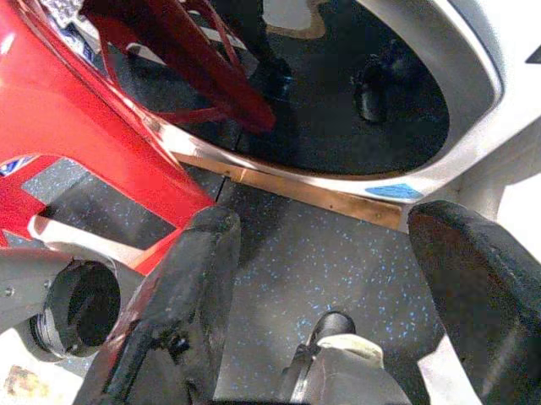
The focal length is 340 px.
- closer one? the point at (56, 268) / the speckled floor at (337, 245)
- the point at (56, 268)
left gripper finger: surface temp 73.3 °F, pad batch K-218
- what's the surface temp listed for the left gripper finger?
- The left gripper finger's surface temp is listed as 73.3 °F.
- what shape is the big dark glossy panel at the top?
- rounded, roughly oval
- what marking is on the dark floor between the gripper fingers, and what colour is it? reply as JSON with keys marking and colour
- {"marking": "speckles", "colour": "blue"}
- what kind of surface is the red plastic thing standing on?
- dark floor
